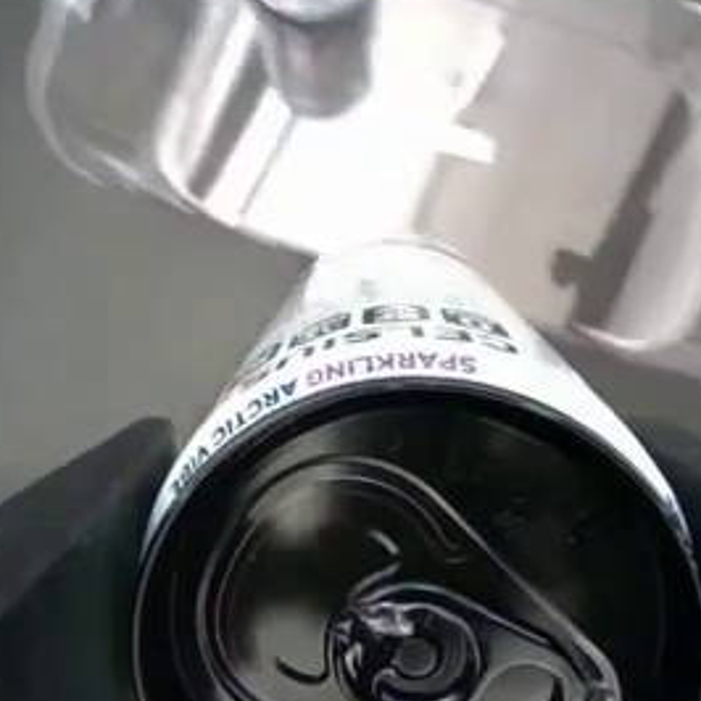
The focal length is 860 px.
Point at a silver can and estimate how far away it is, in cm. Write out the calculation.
Pixel: (417, 581)
Edge pixels: (151, 513), (681, 513)
Size in the image = 681 − 151 = 530 px
Real size ≈ 5.3 cm
Depth = focal length × real size ÷ size in the image = 860 × 5.3 ÷ 530 = 8.6 cm
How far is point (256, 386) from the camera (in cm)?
9.3
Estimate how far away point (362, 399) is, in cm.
8.5
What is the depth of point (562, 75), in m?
0.355
